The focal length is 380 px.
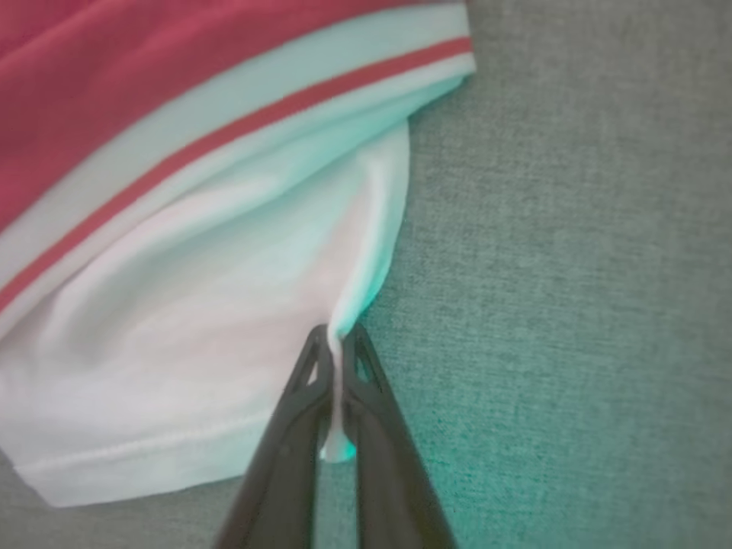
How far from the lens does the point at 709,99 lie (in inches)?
4.05

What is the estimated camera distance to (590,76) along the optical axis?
0.336 ft

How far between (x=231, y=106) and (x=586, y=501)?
13.2 cm

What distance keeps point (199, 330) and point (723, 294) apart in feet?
0.445

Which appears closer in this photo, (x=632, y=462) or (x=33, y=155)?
(x=33, y=155)

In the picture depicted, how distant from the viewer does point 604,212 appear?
0.329 ft

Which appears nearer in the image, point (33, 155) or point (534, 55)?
point (33, 155)

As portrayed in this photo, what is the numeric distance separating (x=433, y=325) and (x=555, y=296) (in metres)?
0.032

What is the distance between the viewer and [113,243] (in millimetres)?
89

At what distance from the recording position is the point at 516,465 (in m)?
0.099

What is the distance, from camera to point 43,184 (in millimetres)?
82

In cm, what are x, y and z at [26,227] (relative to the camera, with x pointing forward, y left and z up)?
(8.5, 8.3, 1.2)

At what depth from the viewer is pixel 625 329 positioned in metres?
0.100

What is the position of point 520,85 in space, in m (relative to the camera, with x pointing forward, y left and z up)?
(0.102, -0.039, 0.048)

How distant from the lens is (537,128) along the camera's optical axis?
0.332 feet

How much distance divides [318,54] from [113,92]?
0.043 metres

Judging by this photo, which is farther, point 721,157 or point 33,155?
point 721,157

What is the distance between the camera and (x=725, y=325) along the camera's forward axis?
10.0 cm

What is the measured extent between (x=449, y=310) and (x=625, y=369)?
48 millimetres

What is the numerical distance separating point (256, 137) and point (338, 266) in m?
0.035

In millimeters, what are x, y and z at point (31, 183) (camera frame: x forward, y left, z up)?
(82, 78, 22)
